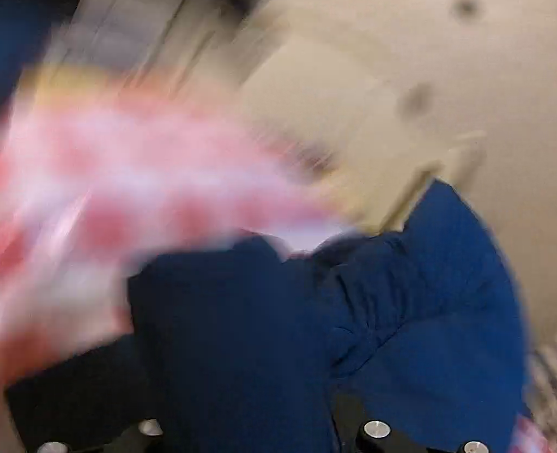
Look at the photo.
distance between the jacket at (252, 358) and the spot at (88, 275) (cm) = 24.0
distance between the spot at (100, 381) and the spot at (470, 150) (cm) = 123.2
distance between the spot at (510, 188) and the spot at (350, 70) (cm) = 76.5
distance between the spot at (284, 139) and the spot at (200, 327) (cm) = 108.1
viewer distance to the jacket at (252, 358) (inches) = 2.7
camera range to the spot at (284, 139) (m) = 1.104
